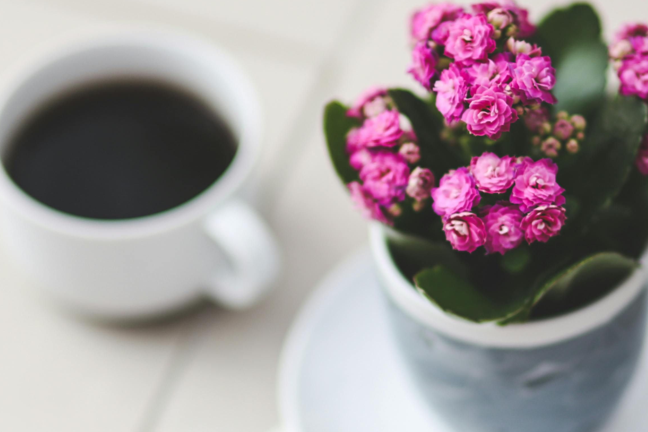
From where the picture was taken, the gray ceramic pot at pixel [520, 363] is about 508 mm away.
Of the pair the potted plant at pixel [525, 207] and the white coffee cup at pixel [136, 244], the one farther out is the white coffee cup.
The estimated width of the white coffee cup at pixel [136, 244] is 97 mm.
